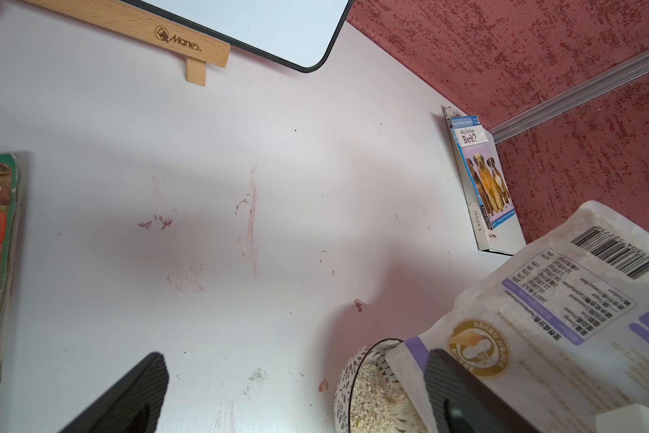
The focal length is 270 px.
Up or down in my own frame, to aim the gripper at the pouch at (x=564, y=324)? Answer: down
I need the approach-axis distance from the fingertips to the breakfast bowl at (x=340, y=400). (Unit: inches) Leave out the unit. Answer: 3.0
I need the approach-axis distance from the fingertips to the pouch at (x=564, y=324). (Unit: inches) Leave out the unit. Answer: 2.9
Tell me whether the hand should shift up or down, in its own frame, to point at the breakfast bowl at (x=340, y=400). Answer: down
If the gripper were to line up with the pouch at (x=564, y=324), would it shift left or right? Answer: right
